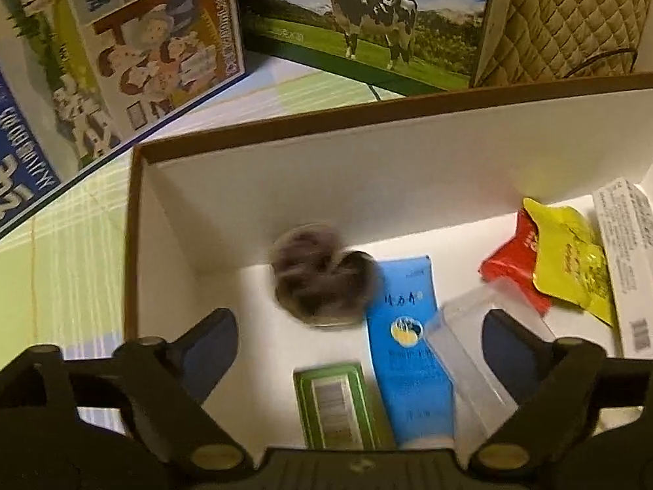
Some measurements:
Q1. If the box drawn around the red packet located at (507, 264) is expanded until it covers the blue sachet located at (409, 352) too, which vertical edge of the box stays where it was, the left or right one?
A1. right

Q2. Suppose an object were set at the exact midpoint of the red packet located at (507, 264) and the dark fuzzy ball. Would it show up left of the red packet located at (507, 264) in the image?
A2. yes

Q3. If the photo is rotated 90 degrees clockwise, which ends up farther right: the blue sachet located at (409, 352) or the red packet located at (507, 264)?
A3. the red packet

Q4. A point one quarter of the way from the yellow packet located at (569, 264) toward the dark fuzzy ball lies on which side of the yellow packet located at (569, 264), right or left?
A4. left

Q5. To put the yellow packet located at (569, 264) at the image centre by sliding the object itself, should it move left or right?
A5. left

